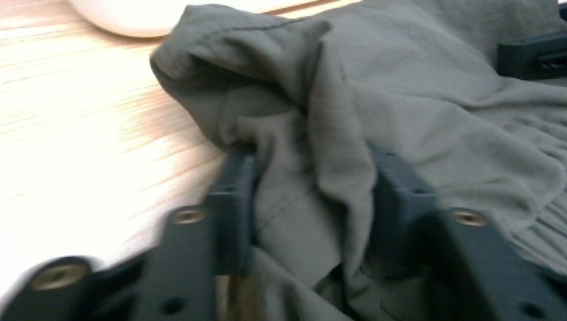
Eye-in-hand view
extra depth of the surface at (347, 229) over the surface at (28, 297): 3.1 cm
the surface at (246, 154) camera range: 9.4 cm
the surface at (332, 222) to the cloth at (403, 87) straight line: 7.9 cm
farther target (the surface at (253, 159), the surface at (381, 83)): The surface at (381, 83)
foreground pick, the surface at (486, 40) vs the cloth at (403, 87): The cloth at (403, 87)
